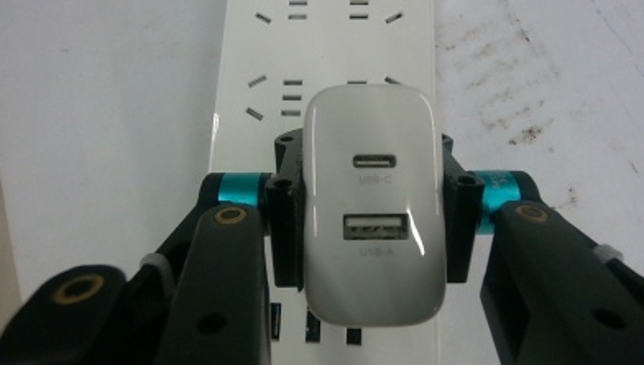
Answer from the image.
What's the z-distance of the white USB charger located at <372, 206> from the camera in centimetres? No need to be exact. Write numbers in words.
Nine centimetres

How far does the camera sit from the spot at <50, 237> in centimetres? No need to be exact. Write numbers in words.
Seventeen centimetres

I'm wondering how far the white USB charger located at <372, 206> is from the spot at <219, 198>. Answer in centimetres. No need to be exact. Write numbers in words.
Four centimetres

How much distance lies between the spot at <102, 110> and the spot at <281, 354>, point to point in centimetres? No need to be exact. Write numbers in words.
Fourteen centimetres

